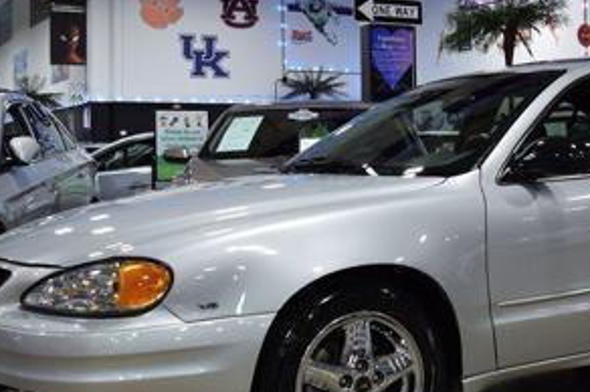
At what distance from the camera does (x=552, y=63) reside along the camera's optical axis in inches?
171

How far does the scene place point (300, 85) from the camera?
2552 cm

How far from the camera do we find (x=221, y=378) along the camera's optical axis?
3.23 m

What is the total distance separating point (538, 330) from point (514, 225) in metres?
0.41

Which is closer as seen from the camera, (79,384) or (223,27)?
(79,384)

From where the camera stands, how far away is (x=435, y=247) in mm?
3494

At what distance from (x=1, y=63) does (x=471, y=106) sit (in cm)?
2989

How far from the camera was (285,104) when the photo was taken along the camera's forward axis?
769 cm

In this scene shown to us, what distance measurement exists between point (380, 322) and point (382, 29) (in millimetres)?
8676

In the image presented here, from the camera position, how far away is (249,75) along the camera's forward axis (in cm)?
2567

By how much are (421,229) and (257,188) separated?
66cm

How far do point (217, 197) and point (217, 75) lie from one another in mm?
21851

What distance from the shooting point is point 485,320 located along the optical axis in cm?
360

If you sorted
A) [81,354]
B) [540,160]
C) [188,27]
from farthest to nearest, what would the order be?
1. [188,27]
2. [540,160]
3. [81,354]

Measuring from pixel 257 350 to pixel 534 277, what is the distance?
1.10 metres

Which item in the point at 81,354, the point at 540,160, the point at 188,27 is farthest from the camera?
the point at 188,27

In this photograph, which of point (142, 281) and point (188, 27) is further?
point (188, 27)

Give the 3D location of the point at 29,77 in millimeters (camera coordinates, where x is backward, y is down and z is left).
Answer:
(-28068, -3233, 7136)

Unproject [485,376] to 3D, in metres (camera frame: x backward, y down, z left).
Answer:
(-3.63, 0.65, -0.69)

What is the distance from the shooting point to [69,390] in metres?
3.22

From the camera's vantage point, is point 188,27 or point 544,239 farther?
point 188,27

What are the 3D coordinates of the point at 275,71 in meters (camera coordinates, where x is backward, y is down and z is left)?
(-26.07, -3.21, 0.49)

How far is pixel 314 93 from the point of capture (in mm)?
25576
